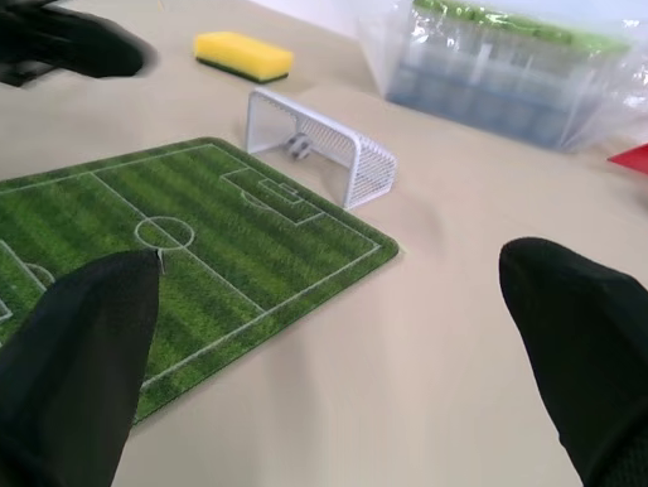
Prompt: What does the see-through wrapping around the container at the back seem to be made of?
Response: It seems to be made of thin, clear plastic.

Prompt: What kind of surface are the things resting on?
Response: A plain beige tabletop

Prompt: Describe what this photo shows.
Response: A miniature soccer scene is laid out, with a green mat printed like a pitch and a small white goal with a ball inside it. A yellow sponge and a container in clear plastic are farther back, and a bit of something red shows at the right edge. Dark gripper fingers reach in from the sides of the view.

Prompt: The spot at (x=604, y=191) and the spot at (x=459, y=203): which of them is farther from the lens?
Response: the spot at (x=604, y=191)

